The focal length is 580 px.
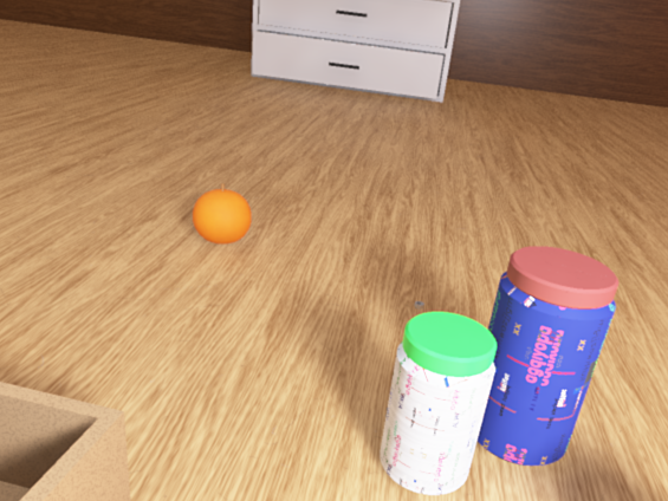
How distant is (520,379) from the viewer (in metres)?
0.401

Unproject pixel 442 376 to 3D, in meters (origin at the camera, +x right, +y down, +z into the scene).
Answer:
(0.068, 0.079, 0.358)

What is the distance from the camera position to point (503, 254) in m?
0.816

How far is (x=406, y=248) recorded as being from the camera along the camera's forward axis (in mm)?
801

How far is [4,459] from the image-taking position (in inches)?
14.43

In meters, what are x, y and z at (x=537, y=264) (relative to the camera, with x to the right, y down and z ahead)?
(0.143, 0.010, 0.402)

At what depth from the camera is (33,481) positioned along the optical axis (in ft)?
1.208

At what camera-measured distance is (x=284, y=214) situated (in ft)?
2.878

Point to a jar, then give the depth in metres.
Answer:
(544, 351), 0.387 metres

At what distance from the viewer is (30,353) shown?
19.94 inches

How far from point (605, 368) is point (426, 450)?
0.286 m

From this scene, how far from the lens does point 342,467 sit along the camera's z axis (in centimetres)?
41.5

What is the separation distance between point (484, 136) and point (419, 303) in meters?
1.047

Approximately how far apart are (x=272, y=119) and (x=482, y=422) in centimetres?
118.0
